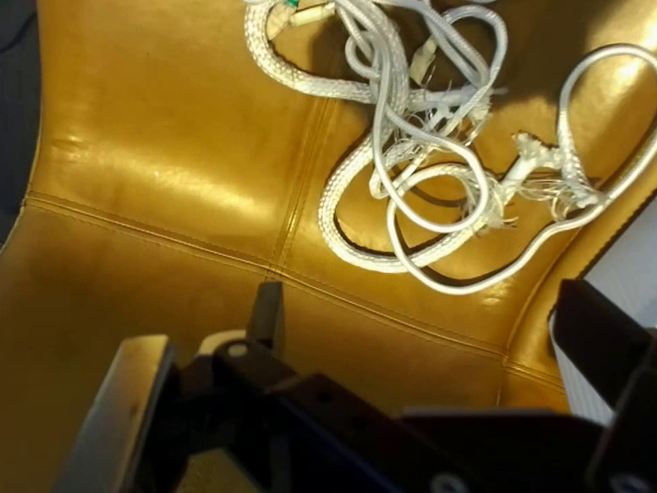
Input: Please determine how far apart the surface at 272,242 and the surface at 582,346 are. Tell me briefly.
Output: Around 30.8 cm, point to point.
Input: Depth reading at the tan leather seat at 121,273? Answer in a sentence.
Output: I'd say 39.7 cm.
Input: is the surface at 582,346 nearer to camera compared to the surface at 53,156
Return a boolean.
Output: true
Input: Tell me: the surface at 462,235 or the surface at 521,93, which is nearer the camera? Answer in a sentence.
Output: The closer one is the surface at 521,93.
